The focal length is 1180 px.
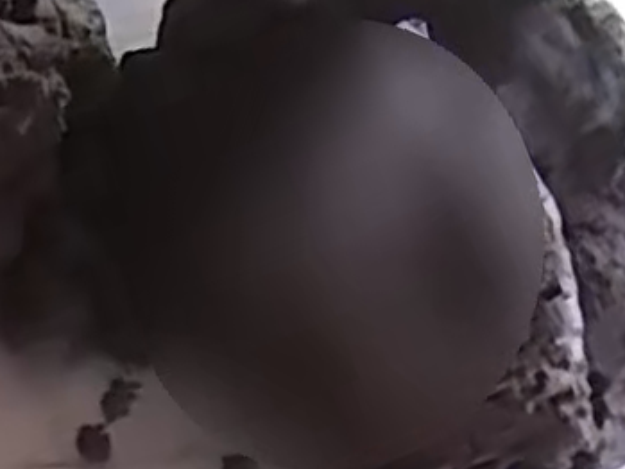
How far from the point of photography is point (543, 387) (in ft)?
1.159

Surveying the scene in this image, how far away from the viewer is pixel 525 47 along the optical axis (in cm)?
40.9

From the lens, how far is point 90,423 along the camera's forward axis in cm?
40.9

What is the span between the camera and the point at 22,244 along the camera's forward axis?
1.358 feet

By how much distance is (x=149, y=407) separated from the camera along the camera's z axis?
0.420m

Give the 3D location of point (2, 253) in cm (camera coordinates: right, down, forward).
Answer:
(-11.0, 0.7, 41.3)

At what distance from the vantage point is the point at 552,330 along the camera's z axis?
34.6cm

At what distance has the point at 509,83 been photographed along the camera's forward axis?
411mm

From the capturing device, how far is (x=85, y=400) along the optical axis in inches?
16.29

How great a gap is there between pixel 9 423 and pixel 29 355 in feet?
0.098

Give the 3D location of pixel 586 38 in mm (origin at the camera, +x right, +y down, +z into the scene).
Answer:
(91, -67, 416)

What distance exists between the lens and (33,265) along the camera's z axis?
420mm

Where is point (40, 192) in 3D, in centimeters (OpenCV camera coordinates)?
(-9.5, -1.4, 40.6)
